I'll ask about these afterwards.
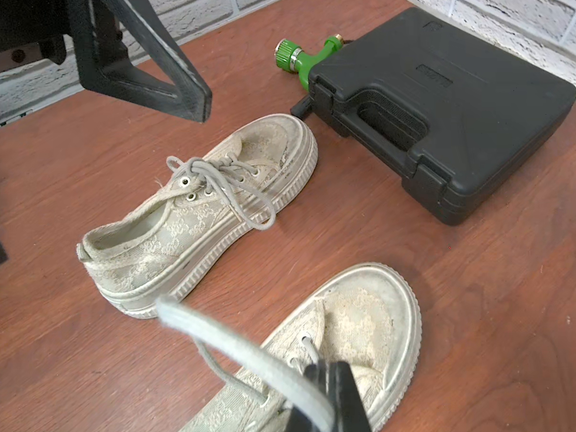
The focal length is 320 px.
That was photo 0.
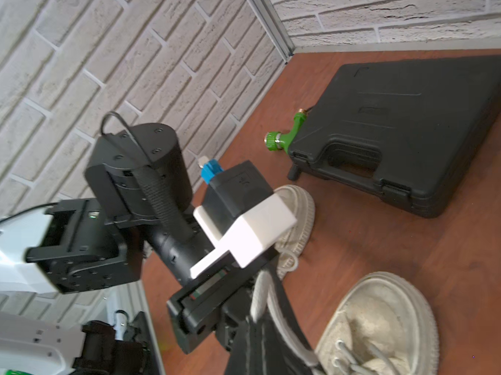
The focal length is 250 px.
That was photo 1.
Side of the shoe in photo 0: left.
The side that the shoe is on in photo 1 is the right.
